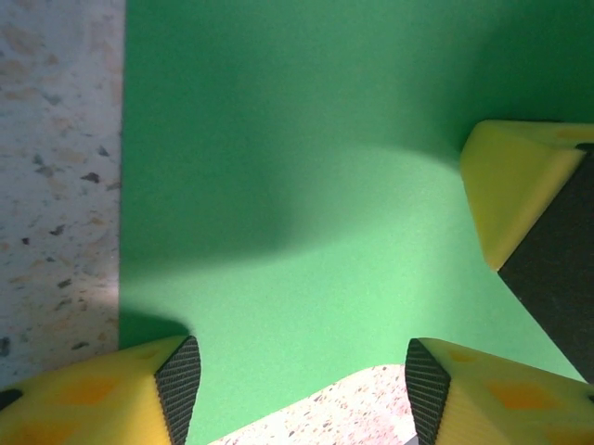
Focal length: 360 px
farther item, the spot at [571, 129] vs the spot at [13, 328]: the spot at [571, 129]
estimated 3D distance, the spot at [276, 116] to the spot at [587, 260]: 7 centimetres
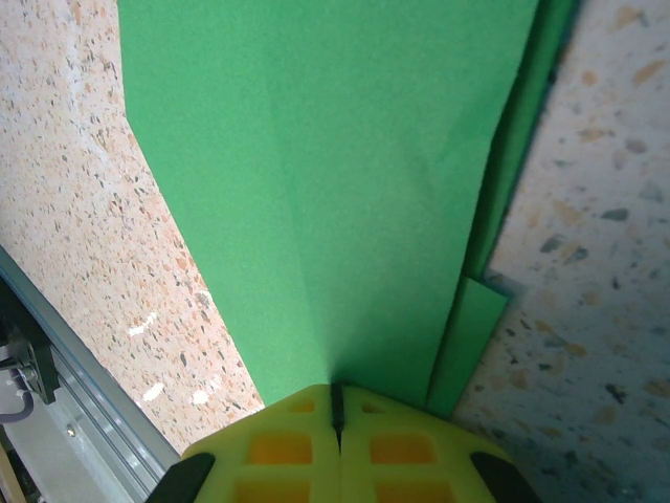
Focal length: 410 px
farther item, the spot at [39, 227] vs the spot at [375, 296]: the spot at [39, 227]
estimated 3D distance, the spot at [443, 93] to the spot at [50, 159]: 17 centimetres
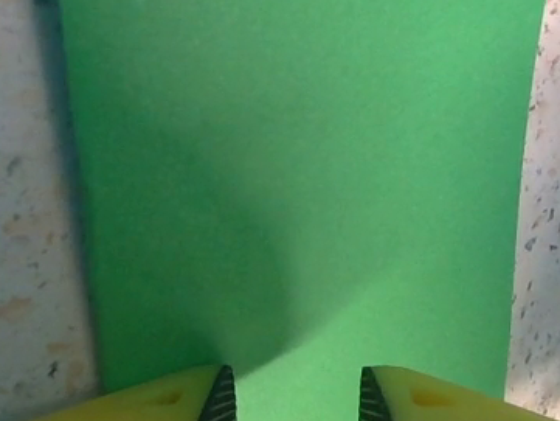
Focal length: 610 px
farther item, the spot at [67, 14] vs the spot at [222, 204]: the spot at [222, 204]
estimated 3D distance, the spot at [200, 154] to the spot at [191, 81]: 1 centimetre
